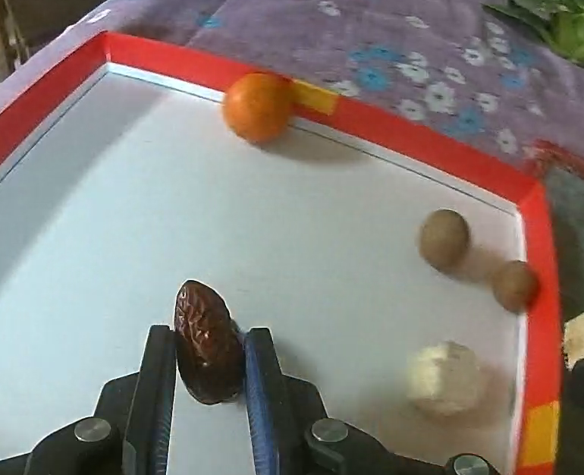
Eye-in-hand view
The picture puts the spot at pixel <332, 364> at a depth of 170 millimeters.
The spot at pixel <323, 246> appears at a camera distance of 203 millimeters.
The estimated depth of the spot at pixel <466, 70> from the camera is 334 millimeters.
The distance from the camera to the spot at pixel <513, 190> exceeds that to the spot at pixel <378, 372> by 64 millimeters.
